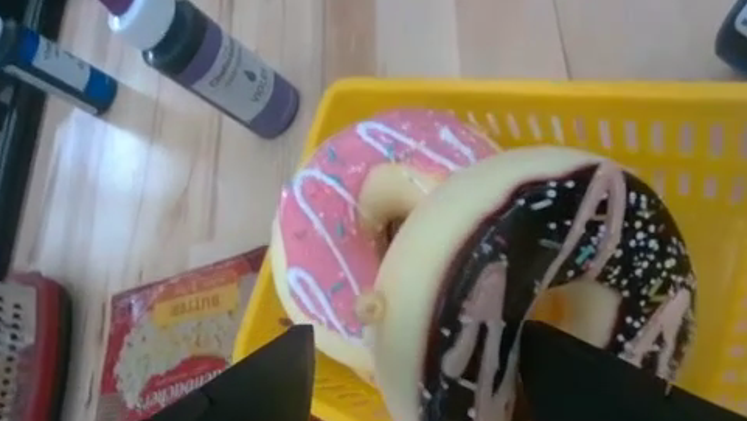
If the column index for the chocolate donut near (493, 267) were accidentally copied from the pink-iced donut near (342, 238), would it be too large or too small, with columns numbered left to right?
Answer: too small
To keep the chocolate donut near (493, 267) in view, which half of the photo should you cover, the right or left?
Answer: left
